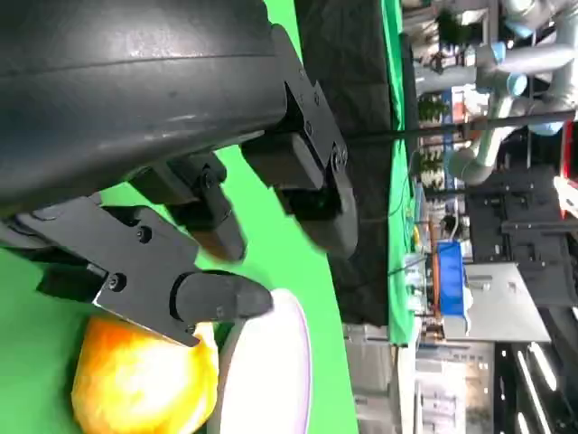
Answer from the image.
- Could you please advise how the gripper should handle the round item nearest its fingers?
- Grasp gently, without squeezing hard.
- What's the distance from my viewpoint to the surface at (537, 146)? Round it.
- Estimated at 5.1 m.
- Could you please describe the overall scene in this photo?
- A black robotic gripper reaches over a bright green surface that holds a rounded orange-yellow item and a pale, round dish. The image appears rotated sideways, and the background shows a cluttered lab or workshop with light-coloured robot arms, assorted equipment and ceiling lights.
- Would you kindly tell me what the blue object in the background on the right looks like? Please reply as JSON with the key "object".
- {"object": "bin or box"}
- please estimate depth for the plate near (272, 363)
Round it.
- 0.4 m or so.
